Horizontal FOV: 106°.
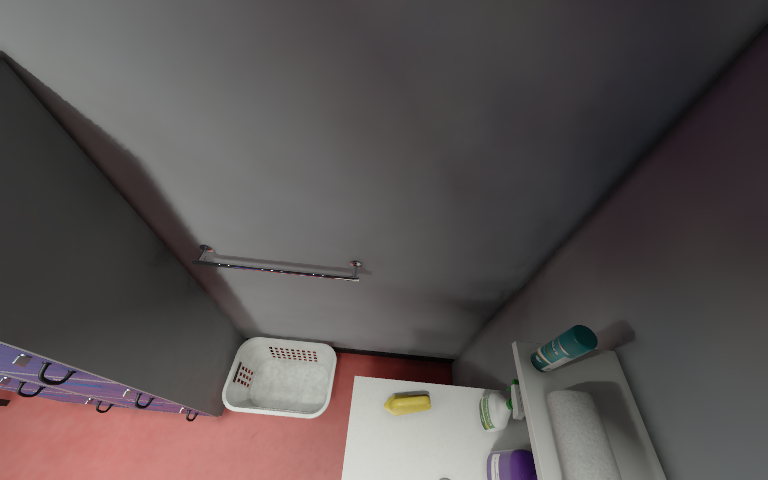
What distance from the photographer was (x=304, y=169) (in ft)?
2.547

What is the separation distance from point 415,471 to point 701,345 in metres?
0.818

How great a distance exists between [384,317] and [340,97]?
1.131 meters

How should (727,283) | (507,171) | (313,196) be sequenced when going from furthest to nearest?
1. (313,196)
2. (507,171)
3. (727,283)

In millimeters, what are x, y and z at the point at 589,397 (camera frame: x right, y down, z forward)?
(385, 295, 546)

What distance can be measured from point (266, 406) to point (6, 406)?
1.460 meters

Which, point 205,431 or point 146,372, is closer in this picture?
point 146,372

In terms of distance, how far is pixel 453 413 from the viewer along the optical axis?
1023 millimetres

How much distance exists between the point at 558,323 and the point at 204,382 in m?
1.648

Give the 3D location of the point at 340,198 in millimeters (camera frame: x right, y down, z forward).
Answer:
(-127, -121, 851)

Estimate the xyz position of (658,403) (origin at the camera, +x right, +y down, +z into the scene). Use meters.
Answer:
(0.544, 0.324, 0.577)

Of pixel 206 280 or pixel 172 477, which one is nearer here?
pixel 206 280

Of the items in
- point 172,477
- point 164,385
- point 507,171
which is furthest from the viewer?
point 172,477

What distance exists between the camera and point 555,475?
534 mm

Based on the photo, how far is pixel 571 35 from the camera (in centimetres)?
50.1

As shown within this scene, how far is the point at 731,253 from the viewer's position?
48.4cm

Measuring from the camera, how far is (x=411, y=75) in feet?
1.875

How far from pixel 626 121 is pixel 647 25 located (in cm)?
18.1

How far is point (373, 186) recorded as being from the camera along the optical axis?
805 millimetres

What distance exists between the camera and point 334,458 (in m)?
1.644

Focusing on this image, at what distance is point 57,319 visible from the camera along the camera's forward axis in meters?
0.763

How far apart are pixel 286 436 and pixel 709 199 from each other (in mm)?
2037
